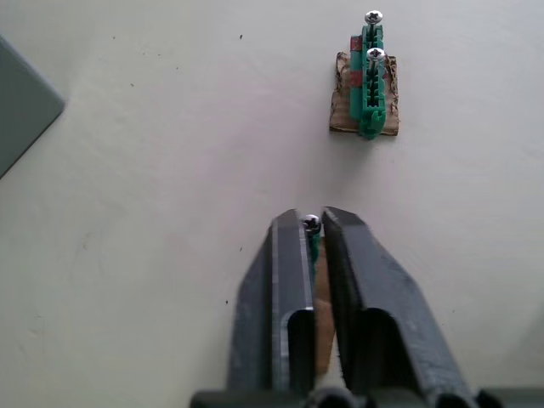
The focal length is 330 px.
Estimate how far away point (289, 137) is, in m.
0.14
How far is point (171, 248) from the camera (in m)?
0.12
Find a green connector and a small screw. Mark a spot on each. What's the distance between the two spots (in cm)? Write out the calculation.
Green connector: at (367, 93), depth: about 12.5 cm
Small screw: at (375, 54), depth: about 12.5 cm
Offset in the image plane: about 1.5 cm
Depth offset = 12.5 - 12.5 = 0.0 cm
Distance = sqrt(offset in the image plane^2 + depth offset^2) = sqrt(1.5^2 + 0.0^2) = 1.5 cm
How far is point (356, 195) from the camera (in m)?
0.13
